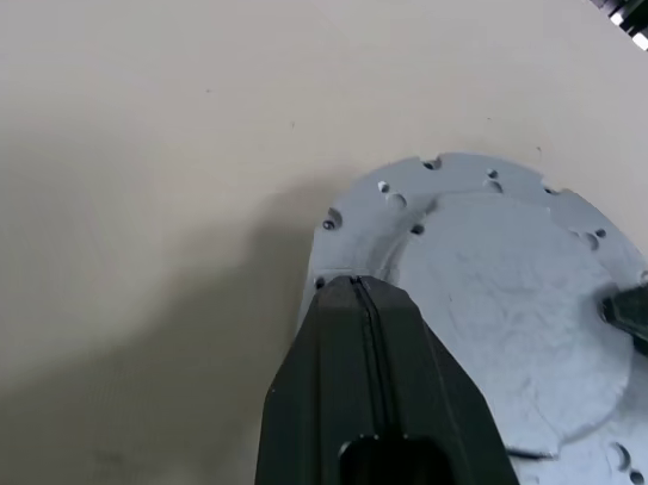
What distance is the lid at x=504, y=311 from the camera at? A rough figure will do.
about 10 centimeters
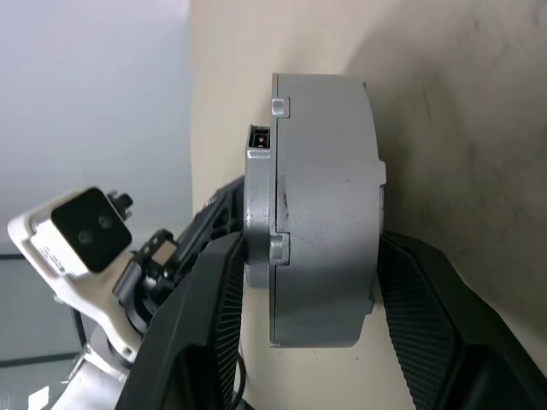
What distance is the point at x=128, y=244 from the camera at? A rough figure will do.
about 20 centimeters
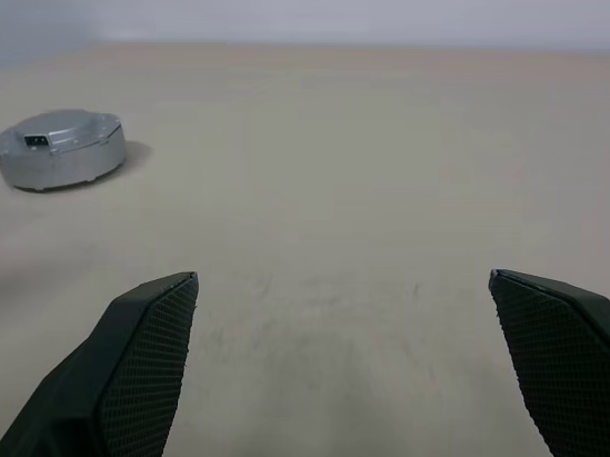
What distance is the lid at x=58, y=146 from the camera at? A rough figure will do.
about 27 centimeters
